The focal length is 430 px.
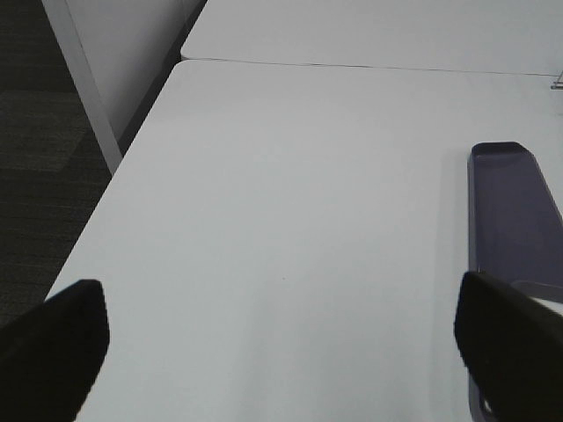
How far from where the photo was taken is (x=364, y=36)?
743mm

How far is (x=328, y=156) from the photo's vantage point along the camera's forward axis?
552mm

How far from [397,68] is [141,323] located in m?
0.522

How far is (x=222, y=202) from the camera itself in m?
0.501

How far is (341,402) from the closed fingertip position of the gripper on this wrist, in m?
0.278

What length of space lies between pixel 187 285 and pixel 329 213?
17.3 cm

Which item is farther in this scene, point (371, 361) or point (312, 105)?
point (312, 105)

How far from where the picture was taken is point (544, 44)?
721mm

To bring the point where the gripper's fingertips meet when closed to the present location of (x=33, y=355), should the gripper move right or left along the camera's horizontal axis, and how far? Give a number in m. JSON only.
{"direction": "left", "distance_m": 0.049}

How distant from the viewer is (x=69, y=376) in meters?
0.101

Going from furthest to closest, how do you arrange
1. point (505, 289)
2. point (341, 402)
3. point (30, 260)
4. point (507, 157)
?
point (30, 260)
point (507, 157)
point (341, 402)
point (505, 289)

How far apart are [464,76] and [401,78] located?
0.310 ft

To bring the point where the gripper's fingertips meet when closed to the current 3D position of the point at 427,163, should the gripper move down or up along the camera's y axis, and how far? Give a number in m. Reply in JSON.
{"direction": "up", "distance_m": 0.066}

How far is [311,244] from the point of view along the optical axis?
0.460 metres

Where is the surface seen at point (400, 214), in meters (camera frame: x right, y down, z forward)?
(0.135, 0.026, 0.487)

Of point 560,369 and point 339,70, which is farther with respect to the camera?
point 339,70

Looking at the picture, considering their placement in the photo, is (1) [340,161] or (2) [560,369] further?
(1) [340,161]

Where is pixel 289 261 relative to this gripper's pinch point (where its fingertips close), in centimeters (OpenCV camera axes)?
(1.0, 4.0, 32.6)

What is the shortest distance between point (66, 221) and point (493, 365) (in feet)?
4.754

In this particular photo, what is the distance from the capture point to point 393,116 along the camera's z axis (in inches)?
23.72

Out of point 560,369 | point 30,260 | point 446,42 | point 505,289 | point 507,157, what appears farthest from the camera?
point 30,260

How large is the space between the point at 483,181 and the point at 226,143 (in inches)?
12.52

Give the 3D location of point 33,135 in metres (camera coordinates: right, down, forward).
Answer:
(-0.920, -0.210, 1.638)

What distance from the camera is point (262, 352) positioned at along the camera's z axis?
0.384 m

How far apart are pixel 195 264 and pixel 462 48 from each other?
0.561m

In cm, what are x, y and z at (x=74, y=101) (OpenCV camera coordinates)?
(-83.3, -36.7, 177.4)

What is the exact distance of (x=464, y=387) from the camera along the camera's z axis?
1.193 feet
